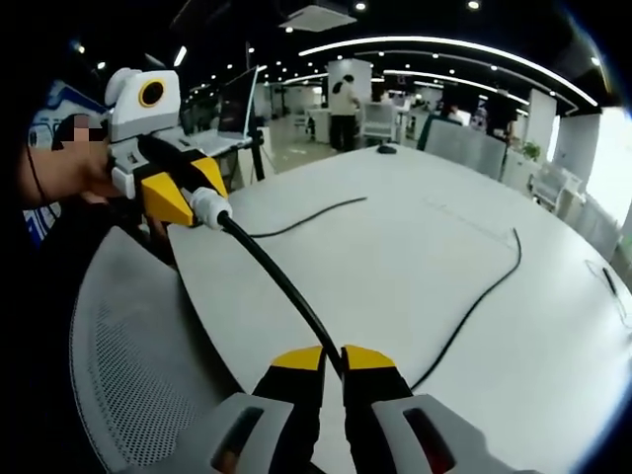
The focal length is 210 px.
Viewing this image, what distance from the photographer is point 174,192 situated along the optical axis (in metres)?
0.102

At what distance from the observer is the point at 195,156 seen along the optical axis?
12.9 cm

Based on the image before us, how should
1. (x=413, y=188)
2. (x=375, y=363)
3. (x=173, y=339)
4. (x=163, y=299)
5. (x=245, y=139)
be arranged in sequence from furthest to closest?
(x=413, y=188) > (x=245, y=139) > (x=163, y=299) > (x=173, y=339) > (x=375, y=363)

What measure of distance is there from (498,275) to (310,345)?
37.8 centimetres

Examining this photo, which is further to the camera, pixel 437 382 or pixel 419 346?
pixel 419 346

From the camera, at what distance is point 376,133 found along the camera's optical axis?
2.588m

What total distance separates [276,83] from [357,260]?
19.844ft

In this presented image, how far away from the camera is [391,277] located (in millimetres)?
324

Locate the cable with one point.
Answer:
(286,286)

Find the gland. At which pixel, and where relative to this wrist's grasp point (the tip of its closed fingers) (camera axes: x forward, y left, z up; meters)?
(204, 207), offset (-0.022, 0.073, 0.083)

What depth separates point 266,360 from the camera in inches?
8.72

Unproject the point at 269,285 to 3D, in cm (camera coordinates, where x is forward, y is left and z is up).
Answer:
(31.6, 8.9, -6.3)

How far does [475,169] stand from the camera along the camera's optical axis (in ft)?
2.728

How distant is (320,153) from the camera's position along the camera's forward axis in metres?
3.444

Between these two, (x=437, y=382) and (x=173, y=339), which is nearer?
(x=437, y=382)

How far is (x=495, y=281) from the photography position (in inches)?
11.80

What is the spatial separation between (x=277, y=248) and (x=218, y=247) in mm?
130

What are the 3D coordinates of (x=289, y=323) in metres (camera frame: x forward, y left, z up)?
(0.266, 0.048, -0.105)

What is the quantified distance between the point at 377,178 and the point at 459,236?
0.344 meters
